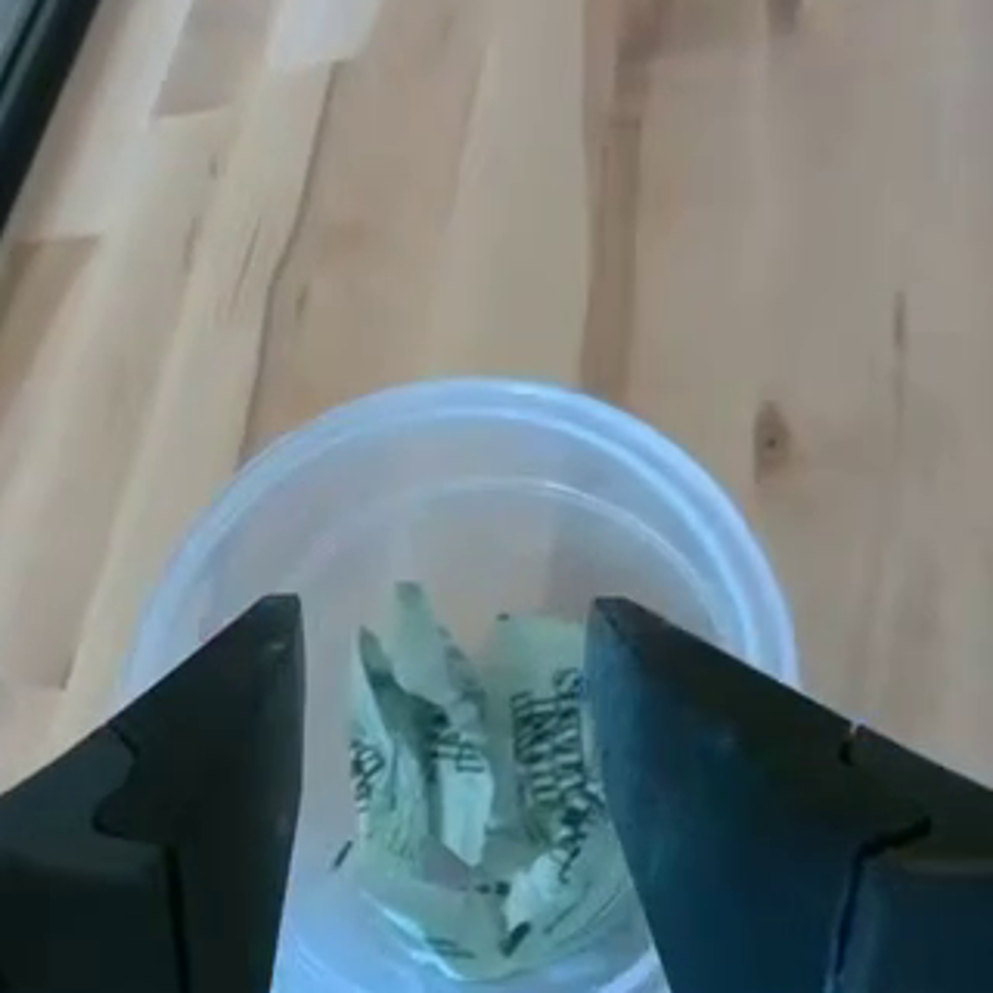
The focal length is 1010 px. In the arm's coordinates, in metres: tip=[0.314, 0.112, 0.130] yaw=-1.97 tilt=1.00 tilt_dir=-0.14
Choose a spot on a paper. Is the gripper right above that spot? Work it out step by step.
Paper: at (488, 858)
Spot straight below the gripper: (632, 878)
Error right in the picture ≈ -0.022 m
Error up in the picture ≈ -0.001 m
Picture right, in the arm's axes = (cos(yaw), sin(yaw)) = (cos(-1.97), sin(-1.97)) = (-0.389, -0.921)
Picture up, in the arm's axes = (-sin(yaw), cos(yaw)) = (0.921, -0.389)
Move = error right × picture right + error up × picture up = -0.022 × (-0.389, -0.921) + (-0.001) × (0.921, -0.389) = (0.008, 0.021) m
New position = tip + move = (0.314, 0.112) + (0.008, 0.021) = (0.322, 0.133) m
Length of the move = √(0.008² + 0.021²) = 0.022 m
Lined up (within 0.02 m)? 0.022 ≥ 0.02, so no
